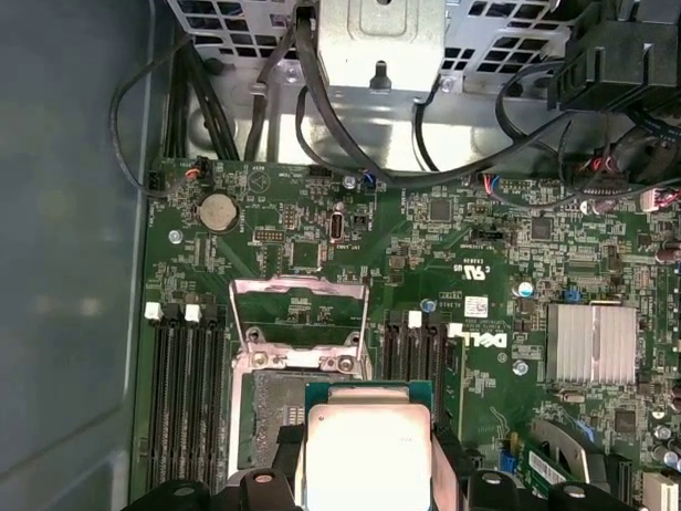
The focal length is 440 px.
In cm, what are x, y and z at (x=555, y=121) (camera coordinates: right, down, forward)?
(11.3, -7.1, 23.0)

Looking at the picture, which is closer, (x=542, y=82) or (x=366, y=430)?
(x=366, y=430)

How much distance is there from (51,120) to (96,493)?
0.172m

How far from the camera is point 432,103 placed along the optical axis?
10.41 inches

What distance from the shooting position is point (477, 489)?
0.332 feet

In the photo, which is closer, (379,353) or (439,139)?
(379,353)

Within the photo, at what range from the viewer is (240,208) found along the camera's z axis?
24.4cm

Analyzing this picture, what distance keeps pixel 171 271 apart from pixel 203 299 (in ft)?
0.077

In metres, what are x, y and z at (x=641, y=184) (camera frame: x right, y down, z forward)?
(0.174, -0.041, 0.251)

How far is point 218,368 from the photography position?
0.771ft

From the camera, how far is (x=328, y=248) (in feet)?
0.800

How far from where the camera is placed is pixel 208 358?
23.7cm

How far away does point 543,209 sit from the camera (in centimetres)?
24.1

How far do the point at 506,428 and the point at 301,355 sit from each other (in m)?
0.121

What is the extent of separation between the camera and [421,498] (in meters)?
0.147

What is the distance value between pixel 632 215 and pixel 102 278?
11.19 inches

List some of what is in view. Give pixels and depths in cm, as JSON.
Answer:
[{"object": "silver finned heatsink", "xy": [592, 345], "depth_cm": 23.2}, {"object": "chip", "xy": [367, 458], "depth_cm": 14.7}]

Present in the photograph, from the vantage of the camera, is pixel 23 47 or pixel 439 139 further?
pixel 439 139
